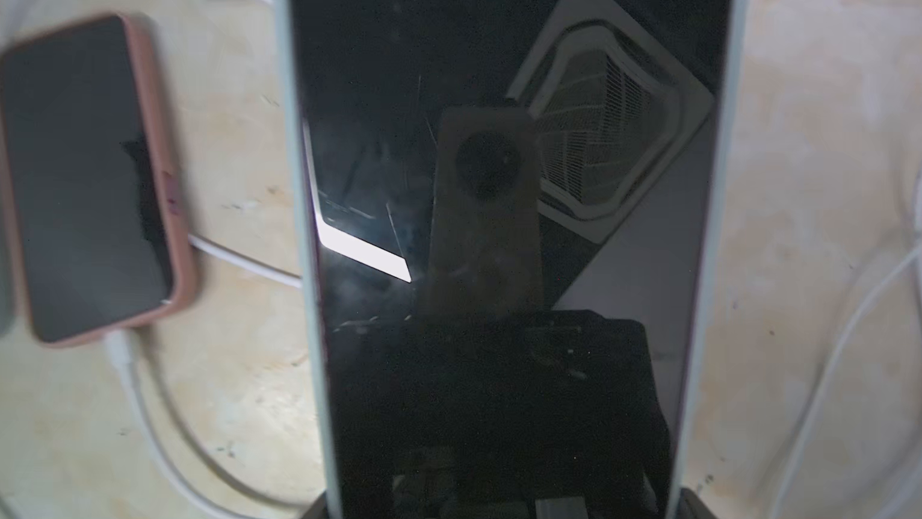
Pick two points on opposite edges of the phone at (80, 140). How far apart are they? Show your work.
Real size ~ 14.5 cm
Edge pixels: (58, 28), (117, 327)
Size in the image = sqrt((117 - 58)**2 + (327 - 28)**2) = 305 px
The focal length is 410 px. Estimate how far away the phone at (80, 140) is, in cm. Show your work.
Distance from the camera = focal length * real size / size in the image = 410 * 14.5 / 305 = 19.5 cm
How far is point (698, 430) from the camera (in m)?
0.183
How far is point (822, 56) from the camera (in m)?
0.200
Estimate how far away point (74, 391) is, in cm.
19.3
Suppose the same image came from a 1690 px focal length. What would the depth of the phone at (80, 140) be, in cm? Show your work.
Distance from the camera = focal length * real size / size in the image = 1690 * 14.5 / 305 = 80.3 cm
